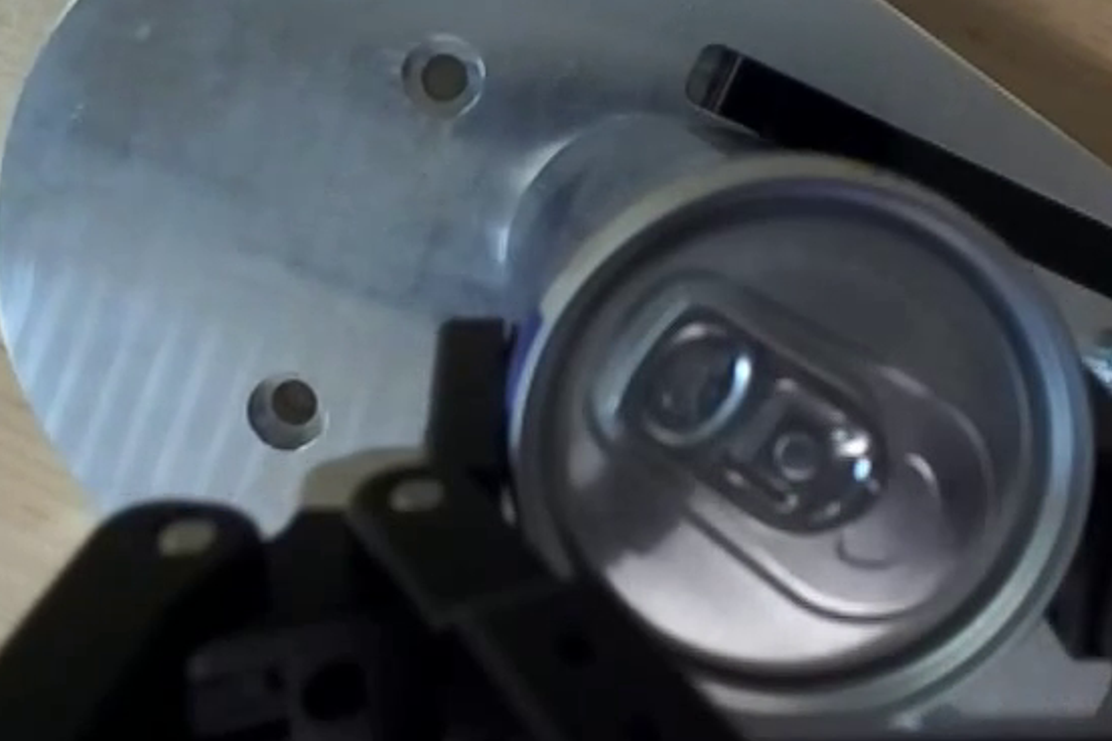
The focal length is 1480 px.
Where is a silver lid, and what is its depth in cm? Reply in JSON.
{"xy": [798, 427], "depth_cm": 15.5}
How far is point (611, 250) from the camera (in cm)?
15.3
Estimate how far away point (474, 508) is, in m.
0.12
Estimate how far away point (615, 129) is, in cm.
27.4
